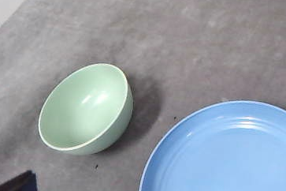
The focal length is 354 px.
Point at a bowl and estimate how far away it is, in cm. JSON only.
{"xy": [85, 108], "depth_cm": 53.6}
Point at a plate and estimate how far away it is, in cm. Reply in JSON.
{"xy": [235, 190], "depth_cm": 37.1}
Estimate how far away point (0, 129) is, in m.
0.59
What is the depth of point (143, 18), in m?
0.61
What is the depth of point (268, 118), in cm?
39.1
